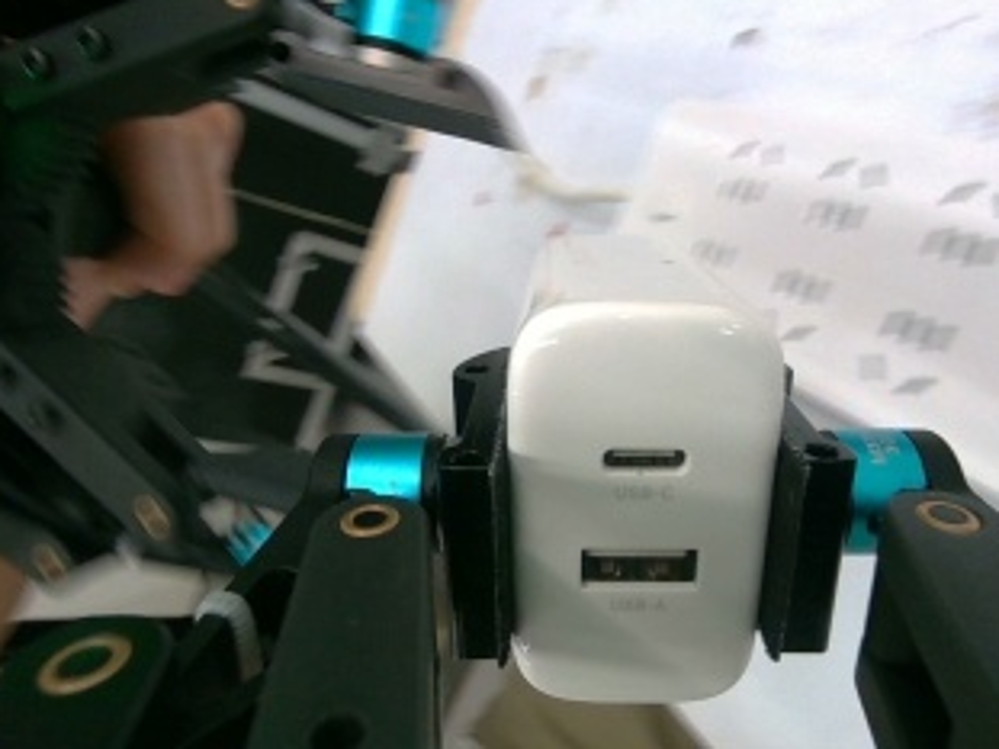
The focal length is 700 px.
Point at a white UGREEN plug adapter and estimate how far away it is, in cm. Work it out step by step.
Pixel: (644, 400)
Opposite edges: (512, 469), (772, 469)
Apparent size = 772 - 512 = 260 px
Actual size ≈ 3.0 cm
Depth = focal length × actual size / apparent size = 700 × 3.0 / 260 = 8.1 cm
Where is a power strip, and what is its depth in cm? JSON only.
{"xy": [984, 278], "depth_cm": 18.1}
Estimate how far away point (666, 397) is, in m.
0.078
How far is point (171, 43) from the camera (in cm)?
13.0
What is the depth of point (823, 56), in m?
0.271
